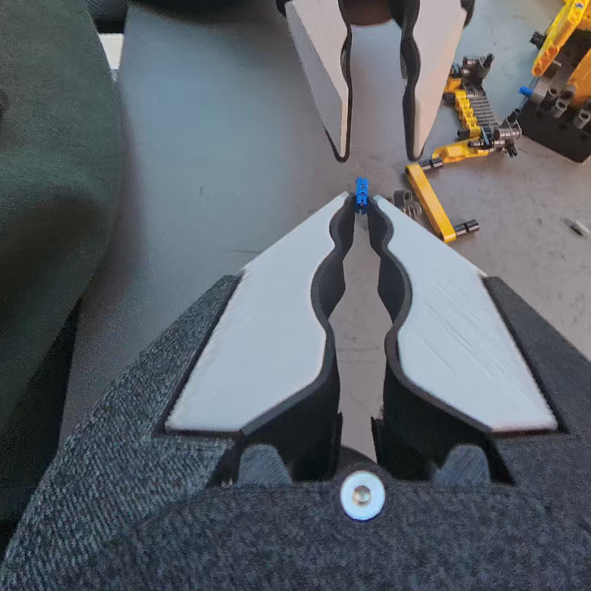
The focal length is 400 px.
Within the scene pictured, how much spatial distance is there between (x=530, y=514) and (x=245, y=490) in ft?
0.119

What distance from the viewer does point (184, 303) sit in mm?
215

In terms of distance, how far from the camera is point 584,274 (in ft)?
0.706

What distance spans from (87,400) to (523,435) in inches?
7.46

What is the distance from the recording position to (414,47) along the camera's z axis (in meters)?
0.145

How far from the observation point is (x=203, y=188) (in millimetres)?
235

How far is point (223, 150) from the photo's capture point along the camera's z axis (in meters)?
0.243

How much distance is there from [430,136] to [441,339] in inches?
8.48

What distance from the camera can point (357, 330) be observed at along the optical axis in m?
0.209

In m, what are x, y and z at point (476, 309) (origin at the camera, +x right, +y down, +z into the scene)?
(0.039, 0.003, 0.081)

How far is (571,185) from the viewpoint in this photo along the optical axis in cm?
23.4

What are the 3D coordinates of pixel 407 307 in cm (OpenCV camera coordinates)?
(2.5, 0.2, 8.5)

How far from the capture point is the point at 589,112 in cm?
21.1

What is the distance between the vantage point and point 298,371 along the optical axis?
0.249 ft

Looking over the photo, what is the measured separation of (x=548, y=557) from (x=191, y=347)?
64 mm

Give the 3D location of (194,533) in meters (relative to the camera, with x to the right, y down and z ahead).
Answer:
(-0.011, 0.028, 0.056)
